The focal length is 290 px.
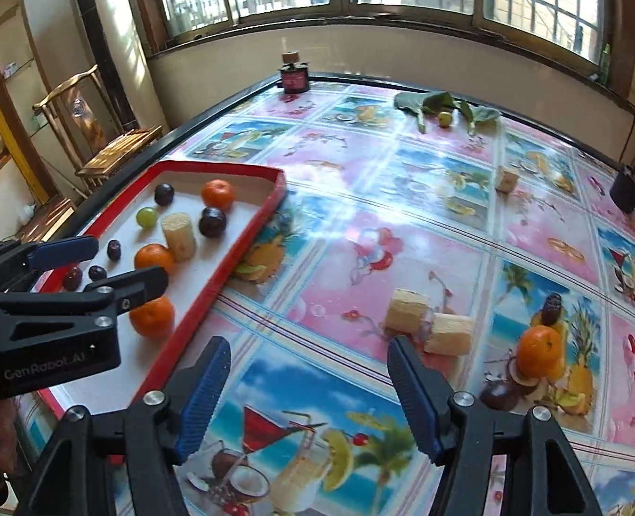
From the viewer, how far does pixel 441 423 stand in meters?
0.066

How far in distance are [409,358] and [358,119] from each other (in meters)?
0.394

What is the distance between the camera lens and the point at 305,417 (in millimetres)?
157

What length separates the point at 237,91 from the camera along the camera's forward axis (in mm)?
1409

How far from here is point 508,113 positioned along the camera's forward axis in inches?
16.28

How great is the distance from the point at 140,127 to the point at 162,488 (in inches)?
78.03

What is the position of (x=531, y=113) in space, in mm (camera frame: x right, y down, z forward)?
(873, -593, 826)

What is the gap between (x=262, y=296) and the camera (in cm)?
21.7

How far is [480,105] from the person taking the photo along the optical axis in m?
0.409

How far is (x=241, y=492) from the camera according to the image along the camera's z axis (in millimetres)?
125

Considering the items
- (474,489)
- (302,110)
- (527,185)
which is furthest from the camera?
(302,110)

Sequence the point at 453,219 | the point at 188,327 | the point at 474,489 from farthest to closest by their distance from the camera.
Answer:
the point at 453,219
the point at 188,327
the point at 474,489

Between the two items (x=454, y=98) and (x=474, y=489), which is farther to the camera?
(x=454, y=98)

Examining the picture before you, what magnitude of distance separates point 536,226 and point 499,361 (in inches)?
6.47

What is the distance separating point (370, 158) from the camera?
32.6cm

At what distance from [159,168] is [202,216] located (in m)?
0.160

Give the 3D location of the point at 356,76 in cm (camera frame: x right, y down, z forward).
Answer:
(8.9, -40.6, 55.3)

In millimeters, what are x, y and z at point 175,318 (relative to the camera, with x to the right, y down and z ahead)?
(-112, 47, 206)

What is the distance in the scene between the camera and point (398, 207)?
0.266 m

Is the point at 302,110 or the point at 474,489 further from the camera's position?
the point at 302,110

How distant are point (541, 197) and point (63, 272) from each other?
0.557m

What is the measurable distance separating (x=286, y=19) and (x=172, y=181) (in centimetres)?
129.3
